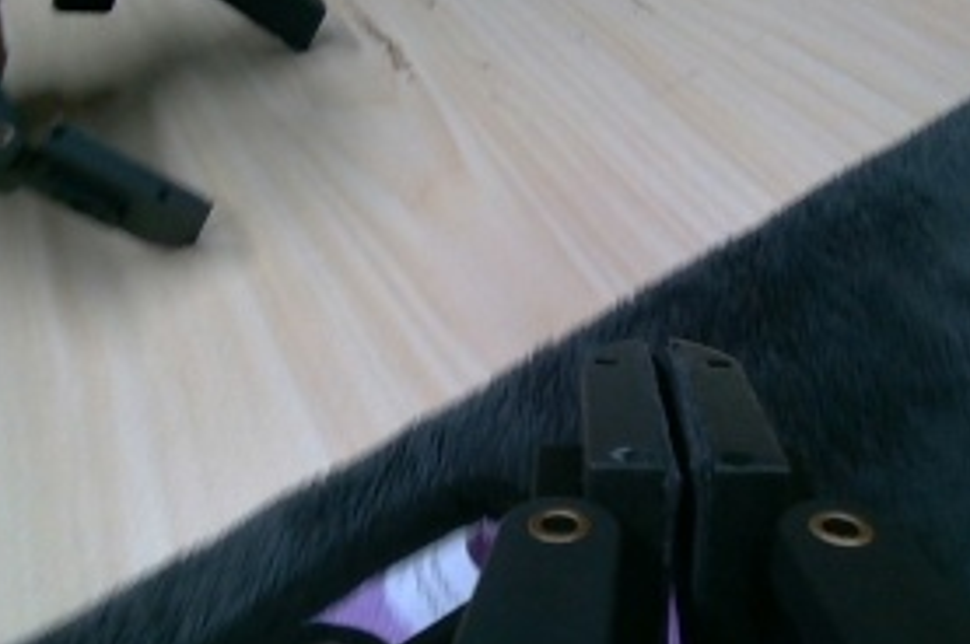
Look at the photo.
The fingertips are 5.2 centimeters off the table.
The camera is 14.8 centimeters above the table.
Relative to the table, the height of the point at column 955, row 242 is 1.5 centimeters.
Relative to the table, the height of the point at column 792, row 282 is 1.7 centimeters.
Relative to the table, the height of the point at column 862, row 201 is 2.0 centimeters.
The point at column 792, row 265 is 1.8 centimeters above the table.
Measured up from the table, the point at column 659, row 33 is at 0.0 centimeters.
